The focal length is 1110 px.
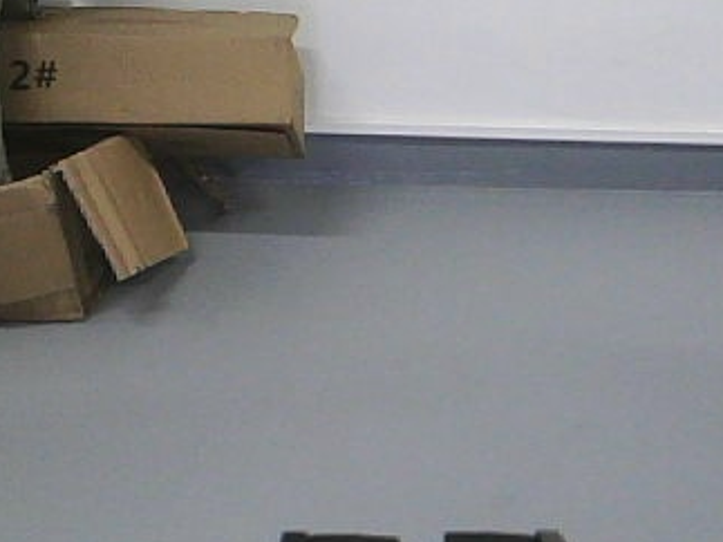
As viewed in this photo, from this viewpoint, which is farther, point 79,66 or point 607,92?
point 607,92

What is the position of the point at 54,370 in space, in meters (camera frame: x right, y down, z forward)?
(-0.471, 0.155, 1.734)

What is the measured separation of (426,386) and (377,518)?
1.038 ft

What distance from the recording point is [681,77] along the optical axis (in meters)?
2.147

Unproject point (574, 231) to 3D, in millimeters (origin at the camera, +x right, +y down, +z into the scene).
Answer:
(408, -75, 2115)

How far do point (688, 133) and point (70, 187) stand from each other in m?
1.199

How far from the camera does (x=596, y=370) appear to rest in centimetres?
171.9

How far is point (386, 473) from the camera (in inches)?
59.64

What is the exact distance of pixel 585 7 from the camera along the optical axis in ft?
6.856

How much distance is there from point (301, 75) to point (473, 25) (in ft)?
1.184

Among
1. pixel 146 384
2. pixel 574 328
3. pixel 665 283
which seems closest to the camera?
pixel 146 384

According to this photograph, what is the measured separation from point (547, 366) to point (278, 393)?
42.3 cm

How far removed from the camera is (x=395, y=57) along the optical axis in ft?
7.127

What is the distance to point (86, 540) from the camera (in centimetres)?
141.2

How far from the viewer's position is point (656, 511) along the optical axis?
1.442 metres

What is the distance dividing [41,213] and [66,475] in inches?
17.21

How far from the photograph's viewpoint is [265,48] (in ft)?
6.294

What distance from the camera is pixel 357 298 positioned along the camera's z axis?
1915 millimetres

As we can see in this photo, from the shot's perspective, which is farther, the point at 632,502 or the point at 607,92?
the point at 607,92

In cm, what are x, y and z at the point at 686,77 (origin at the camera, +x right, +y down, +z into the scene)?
(63.0, -37.6, 214.6)

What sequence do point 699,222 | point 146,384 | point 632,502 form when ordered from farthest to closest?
point 699,222 > point 146,384 > point 632,502

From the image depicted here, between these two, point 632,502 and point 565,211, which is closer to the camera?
point 632,502

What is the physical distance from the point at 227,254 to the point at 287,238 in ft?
0.395
